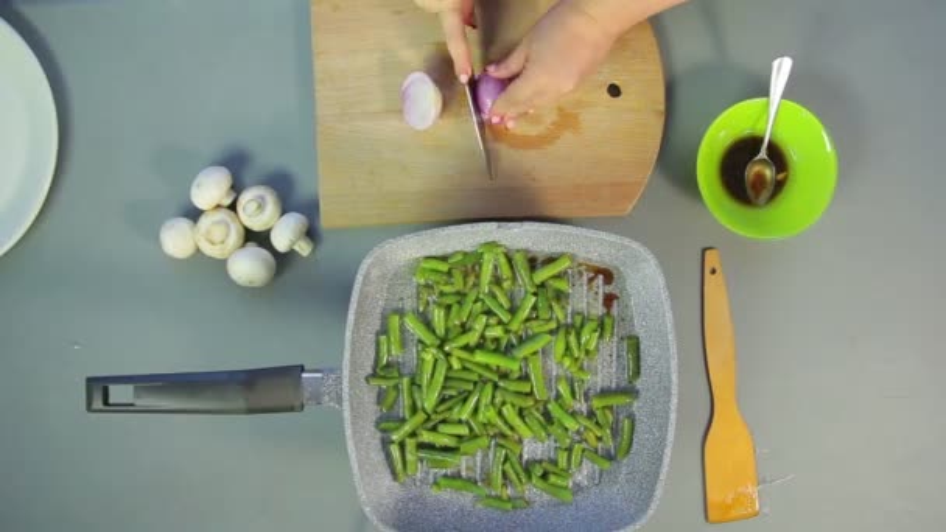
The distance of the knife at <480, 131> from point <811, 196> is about 12 inches.
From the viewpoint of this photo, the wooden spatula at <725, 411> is 39 inches away.
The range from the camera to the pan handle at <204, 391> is 35 inches.
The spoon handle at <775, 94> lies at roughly 37 inches from the camera.
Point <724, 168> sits 38 inches from the camera.
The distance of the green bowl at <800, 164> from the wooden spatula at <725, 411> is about 9 inches.
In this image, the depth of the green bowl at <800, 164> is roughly 38 inches.
